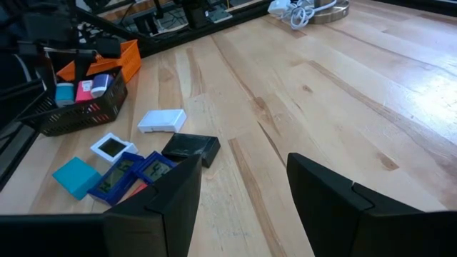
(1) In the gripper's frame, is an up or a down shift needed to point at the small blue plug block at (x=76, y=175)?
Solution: Down.
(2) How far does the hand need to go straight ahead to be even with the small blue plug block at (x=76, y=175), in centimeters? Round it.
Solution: 15 cm.
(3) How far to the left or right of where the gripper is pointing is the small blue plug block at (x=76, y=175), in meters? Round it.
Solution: Left by 0.19 m.
